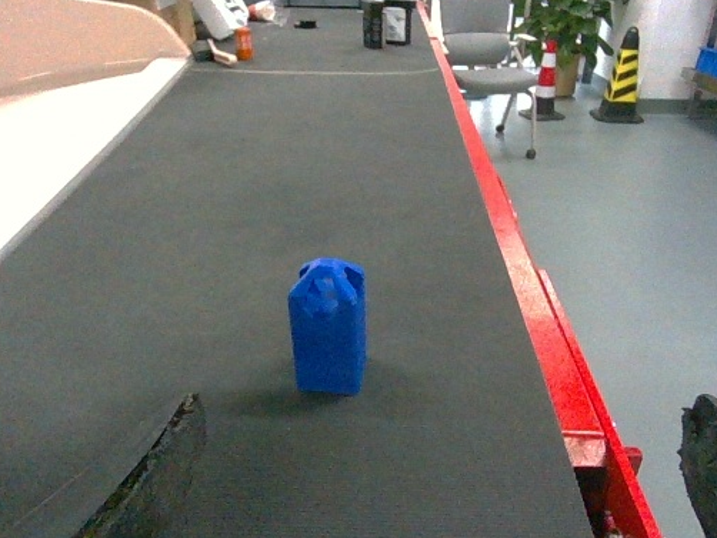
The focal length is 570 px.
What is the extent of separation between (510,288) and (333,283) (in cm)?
22.6

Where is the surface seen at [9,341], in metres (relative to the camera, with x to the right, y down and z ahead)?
(-0.287, 0.060, 0.483)

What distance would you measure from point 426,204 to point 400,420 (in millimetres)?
386

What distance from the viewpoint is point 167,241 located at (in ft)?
2.106

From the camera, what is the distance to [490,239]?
63.0 centimetres

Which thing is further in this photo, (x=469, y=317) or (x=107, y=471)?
(x=469, y=317)

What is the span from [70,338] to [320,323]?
0.237m

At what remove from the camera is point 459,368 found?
43.3cm

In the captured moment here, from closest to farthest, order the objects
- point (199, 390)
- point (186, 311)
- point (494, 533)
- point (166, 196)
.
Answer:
point (494, 533)
point (199, 390)
point (186, 311)
point (166, 196)

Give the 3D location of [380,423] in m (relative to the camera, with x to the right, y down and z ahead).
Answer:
(0.015, 0.104, 0.386)

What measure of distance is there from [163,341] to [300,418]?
0.152 m

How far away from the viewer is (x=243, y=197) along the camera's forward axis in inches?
29.60

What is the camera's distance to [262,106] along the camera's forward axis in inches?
45.18

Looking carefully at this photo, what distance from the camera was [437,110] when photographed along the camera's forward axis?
110.4 cm

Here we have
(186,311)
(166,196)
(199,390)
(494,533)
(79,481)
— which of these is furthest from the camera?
(166,196)

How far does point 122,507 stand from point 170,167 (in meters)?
0.835

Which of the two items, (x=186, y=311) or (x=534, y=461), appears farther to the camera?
(x=186, y=311)

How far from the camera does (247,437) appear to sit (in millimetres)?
381

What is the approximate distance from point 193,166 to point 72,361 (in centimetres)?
46.0

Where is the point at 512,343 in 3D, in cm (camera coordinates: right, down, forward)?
(12.4, 6.0, 45.8)

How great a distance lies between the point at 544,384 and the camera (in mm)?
414

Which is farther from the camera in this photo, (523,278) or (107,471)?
(523,278)

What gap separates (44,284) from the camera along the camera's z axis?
56.1cm
